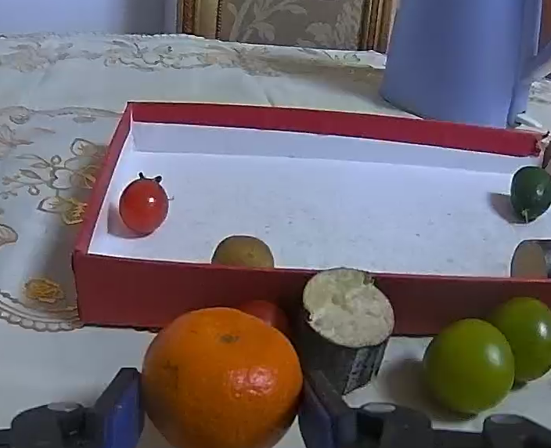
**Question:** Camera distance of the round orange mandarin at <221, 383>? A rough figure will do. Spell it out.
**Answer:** One hundred thirty millimetres.

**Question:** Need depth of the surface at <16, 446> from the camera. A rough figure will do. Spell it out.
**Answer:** Eighty-one millimetres.

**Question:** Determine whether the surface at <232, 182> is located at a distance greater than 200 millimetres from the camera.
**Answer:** Yes.

